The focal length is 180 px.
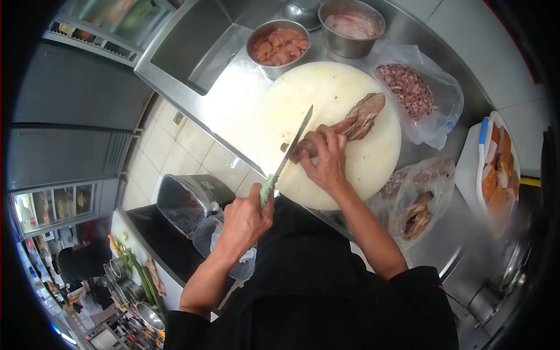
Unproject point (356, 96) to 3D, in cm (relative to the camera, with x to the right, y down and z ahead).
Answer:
(18.3, -18.2, 38.1)

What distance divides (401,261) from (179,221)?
113.7cm

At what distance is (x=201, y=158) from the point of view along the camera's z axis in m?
1.379

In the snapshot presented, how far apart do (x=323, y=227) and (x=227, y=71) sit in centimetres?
58.8

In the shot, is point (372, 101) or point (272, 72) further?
point (272, 72)

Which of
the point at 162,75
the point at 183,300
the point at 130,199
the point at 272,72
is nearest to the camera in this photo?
the point at 183,300

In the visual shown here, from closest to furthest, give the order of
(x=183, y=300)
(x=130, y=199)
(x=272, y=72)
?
(x=183, y=300), (x=272, y=72), (x=130, y=199)

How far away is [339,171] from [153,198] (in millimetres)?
1790

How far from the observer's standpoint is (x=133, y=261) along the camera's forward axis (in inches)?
21.27

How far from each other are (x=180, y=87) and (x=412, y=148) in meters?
0.836

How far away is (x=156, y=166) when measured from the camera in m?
1.406

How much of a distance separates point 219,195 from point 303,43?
0.985 meters

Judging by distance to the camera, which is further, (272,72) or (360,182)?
(272,72)

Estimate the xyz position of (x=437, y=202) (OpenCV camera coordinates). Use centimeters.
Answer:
(52.2, 10.6, 41.8)

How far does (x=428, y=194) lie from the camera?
40.3 cm

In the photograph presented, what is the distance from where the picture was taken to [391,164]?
37.5 centimetres

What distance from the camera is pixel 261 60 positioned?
16.80 inches

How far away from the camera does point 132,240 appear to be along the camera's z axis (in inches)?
23.33

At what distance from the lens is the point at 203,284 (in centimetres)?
25.8

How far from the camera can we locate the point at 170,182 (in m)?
1.020

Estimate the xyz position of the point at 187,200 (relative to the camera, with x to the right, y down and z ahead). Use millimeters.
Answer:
(-700, 218, 1198)

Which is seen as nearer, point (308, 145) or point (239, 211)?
point (239, 211)

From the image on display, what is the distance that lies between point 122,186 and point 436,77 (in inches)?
97.14
